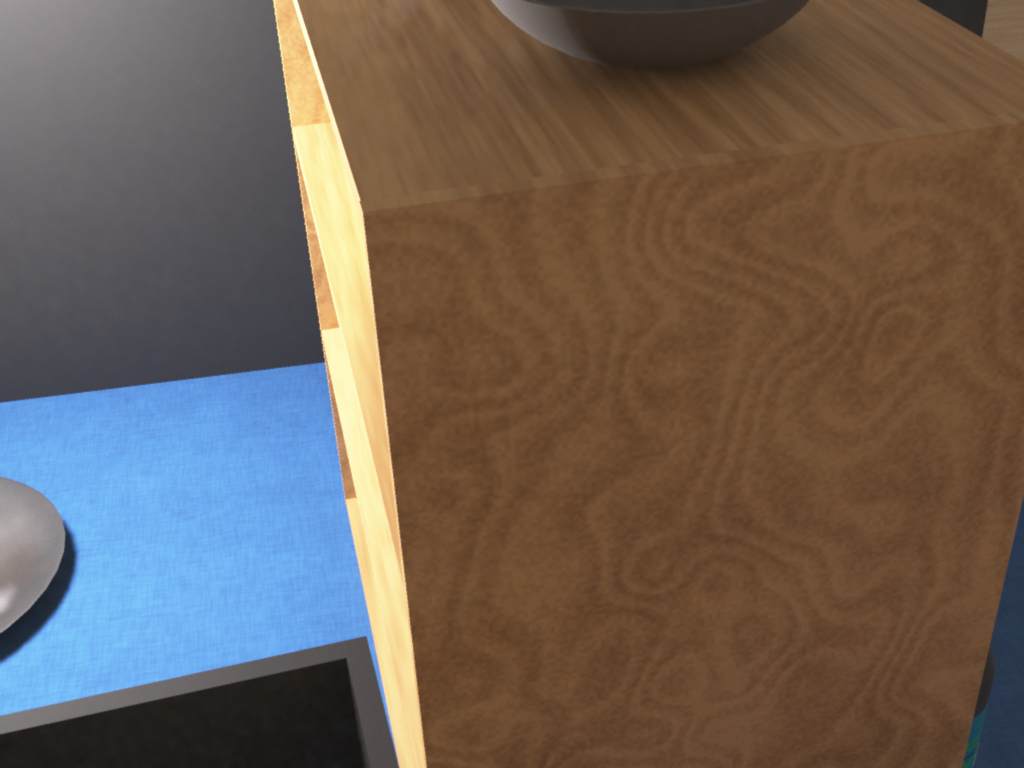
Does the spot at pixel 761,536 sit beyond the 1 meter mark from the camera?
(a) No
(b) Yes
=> a
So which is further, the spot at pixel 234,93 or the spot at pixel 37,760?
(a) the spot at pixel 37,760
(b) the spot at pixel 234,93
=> b
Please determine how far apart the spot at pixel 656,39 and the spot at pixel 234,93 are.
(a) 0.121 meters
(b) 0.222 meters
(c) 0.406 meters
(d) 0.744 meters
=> d
